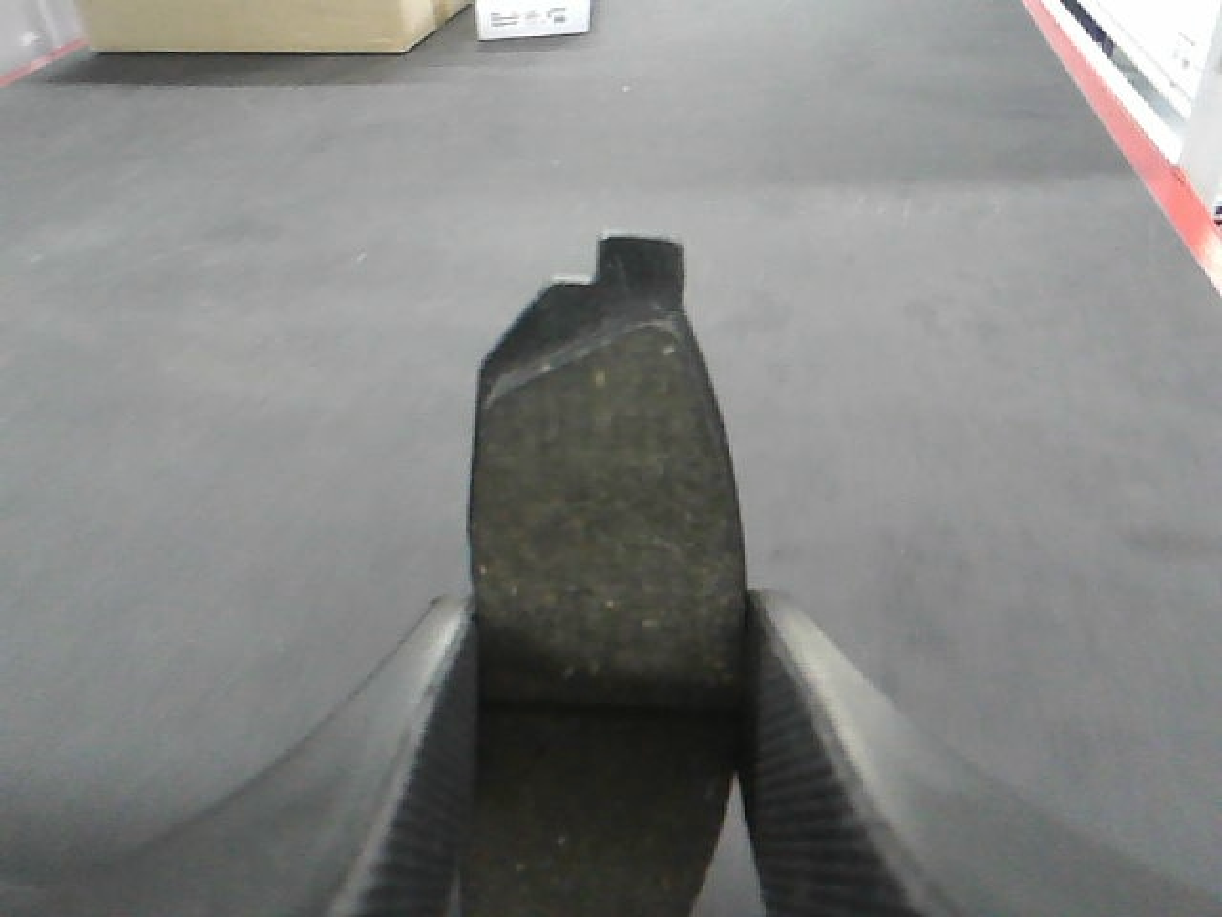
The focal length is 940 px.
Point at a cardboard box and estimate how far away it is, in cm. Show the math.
Location: (379, 27)
Endpoints: (84, 26), (436, 26)
Size in pixels = 436 - 84 = 352 px
Real size ≈ 45.9 cm
Distance from the camera = focal length * real size / size in pixels = 940 * 45.9 / 352 = 122.6 cm
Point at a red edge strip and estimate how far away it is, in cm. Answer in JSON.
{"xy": [1165, 180], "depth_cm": 74.9}
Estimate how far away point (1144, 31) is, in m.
0.895
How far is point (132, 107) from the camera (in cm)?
107.4
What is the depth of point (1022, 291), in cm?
62.7
